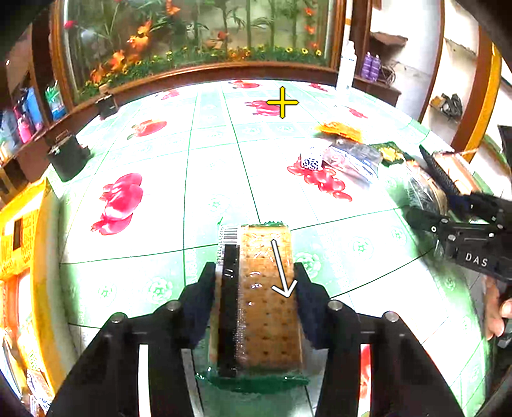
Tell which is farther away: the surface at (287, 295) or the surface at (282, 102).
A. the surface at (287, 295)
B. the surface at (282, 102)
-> B
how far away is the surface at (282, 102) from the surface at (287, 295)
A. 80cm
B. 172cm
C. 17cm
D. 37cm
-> D
